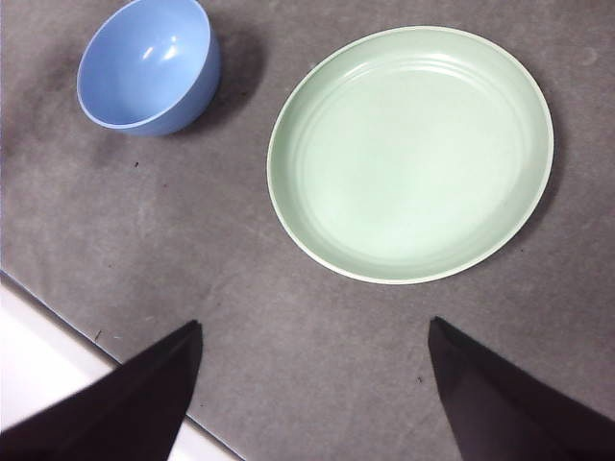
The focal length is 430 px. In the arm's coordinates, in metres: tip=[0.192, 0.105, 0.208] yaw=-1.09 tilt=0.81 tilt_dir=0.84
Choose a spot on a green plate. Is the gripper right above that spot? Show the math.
Green plate: pixel (412, 151)
Where the gripper would land: (411, 372)
Offset right in the image ≈ 0.014 m
Offset up in the image ≈ 0.159 m
Image right, in the arm's axes = (cos(yaw), sin(yaw)) = (cos(-1.09), sin(-1.09)) = (0.462, -0.887)
Image up, in the arm's axes = (-sin(yaw), cos(yaw)) = (0.887, 0.462)
Move = offset right × image right + offset up × image up = 0.014 × (0.462, -0.887) + 0.159 × (0.887, 0.462) = (0.148, 0.061) m
New position = tip + move = (0.192, 0.105) + (0.148, 0.061) = (0.340, 0.166) m
Distance to move = √(0.148² + 0.061²) = 0.160 m
Lined up (within 0.02 m)? 0.160 ≥ 0.02, so no
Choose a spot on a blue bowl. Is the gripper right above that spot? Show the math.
Blue bowl: pixel (147, 64)
Where the gripper would land: (411, 372)
Offset right in the image ≈ -0.232 m
Offset up in the image ≈ 0.289 m
Image right, in the arm's axes = (cos(yaw), sin(yaw)) = (cos(-1.09), sin(-1.09)) = (0.462, -0.887)
Image up, in the arm's axes = (-sin(yaw), cos(yaw)) = (0.887, 0.462)
Move = offset right × image right + offset up × image up = -0.232 × (0.462, -0.887) + 0.289 × (0.887, 0.462) = (0.149, 0.339) m
New position = tip + move = (0.192, 0.105) + (0.149, 0.339) = (0.341, 0.444) m
Distance to move = √(0.149² + 0.339²) = 0.370 m
Lined up (within 0.02 m)? 0.370 ≥ 0.02, so no
